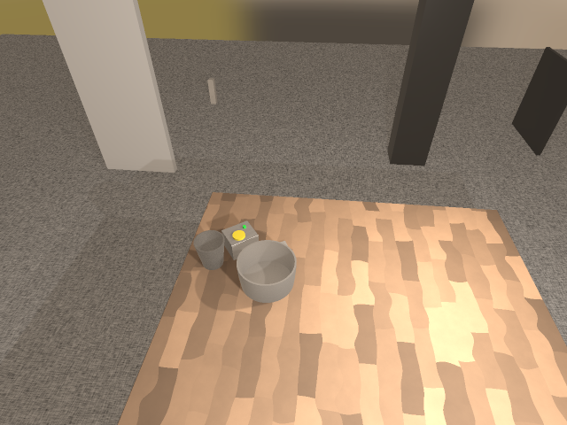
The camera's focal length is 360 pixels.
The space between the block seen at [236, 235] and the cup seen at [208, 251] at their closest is 0.7 inches.
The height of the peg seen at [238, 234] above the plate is 0.3 inches.
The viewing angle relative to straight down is 49°.
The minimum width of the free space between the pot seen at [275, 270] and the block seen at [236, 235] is 1.6 inches.
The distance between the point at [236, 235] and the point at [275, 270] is 6.3 inches.
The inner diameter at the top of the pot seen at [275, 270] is 6.3 inches.
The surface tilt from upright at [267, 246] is 3°.
